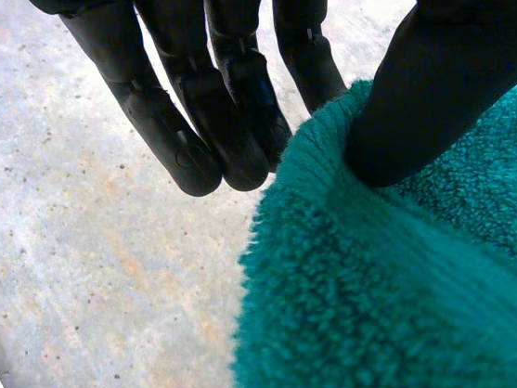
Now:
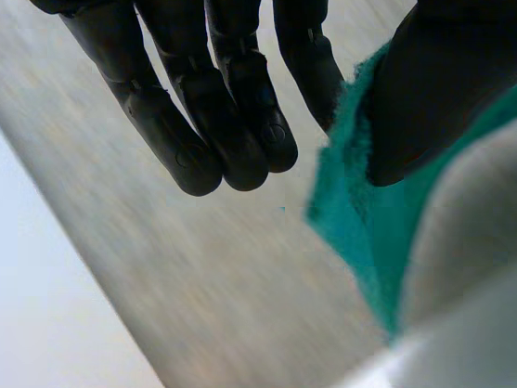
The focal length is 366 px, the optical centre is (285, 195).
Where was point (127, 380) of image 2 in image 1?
out of view
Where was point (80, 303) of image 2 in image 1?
out of view
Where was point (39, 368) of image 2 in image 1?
out of view
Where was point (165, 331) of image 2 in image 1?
out of view
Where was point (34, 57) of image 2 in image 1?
[39, 286]
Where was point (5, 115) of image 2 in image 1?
[1, 351]
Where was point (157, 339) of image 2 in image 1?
out of view
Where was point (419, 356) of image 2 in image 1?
out of view
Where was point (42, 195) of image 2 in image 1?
out of view
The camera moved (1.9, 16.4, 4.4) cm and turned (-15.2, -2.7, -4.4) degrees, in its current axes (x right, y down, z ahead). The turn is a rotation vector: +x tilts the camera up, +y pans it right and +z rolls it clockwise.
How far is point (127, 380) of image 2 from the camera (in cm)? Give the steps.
In image 1: out of view, so can't triangulate
Depth by eye ~ 49.5 cm
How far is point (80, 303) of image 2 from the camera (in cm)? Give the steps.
In image 1: out of view, so can't triangulate
Depth by eye ~ 51.2 cm
